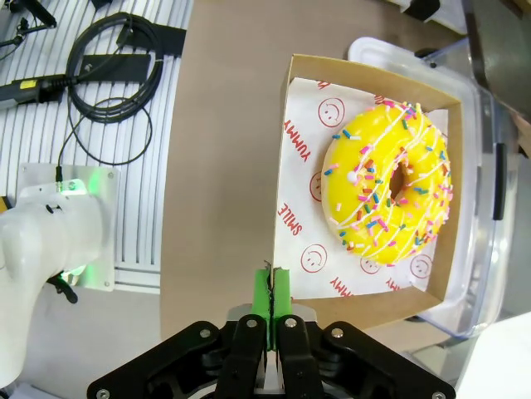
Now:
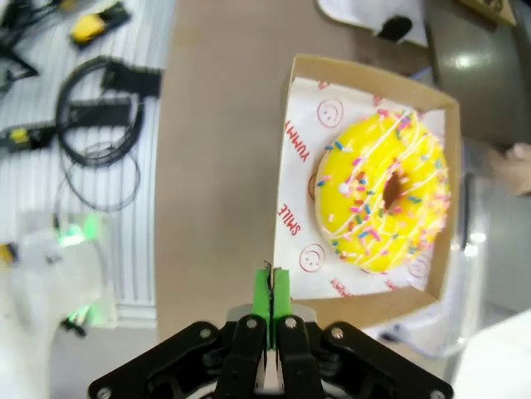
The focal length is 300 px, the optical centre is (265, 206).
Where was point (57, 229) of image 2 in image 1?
[59, 181]
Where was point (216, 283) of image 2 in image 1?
[227, 246]
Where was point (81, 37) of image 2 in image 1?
out of view
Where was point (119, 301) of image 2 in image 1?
[118, 263]
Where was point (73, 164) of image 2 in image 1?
[82, 118]
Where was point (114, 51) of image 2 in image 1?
[134, 10]
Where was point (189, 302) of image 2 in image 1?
[195, 264]
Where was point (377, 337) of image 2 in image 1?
hidden
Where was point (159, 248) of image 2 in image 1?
[168, 204]
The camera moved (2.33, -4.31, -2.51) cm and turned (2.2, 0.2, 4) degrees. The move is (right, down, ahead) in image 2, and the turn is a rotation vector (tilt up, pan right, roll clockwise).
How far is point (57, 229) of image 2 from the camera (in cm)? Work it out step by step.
Match in image 1: (59, 181)
Lens distortion: too large to triangulate
Depth by eye ≈ 48.1 cm
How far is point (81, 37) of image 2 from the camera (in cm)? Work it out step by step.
Match in image 1: out of view, so can't triangulate
Depth by eye ≈ 49.2 cm
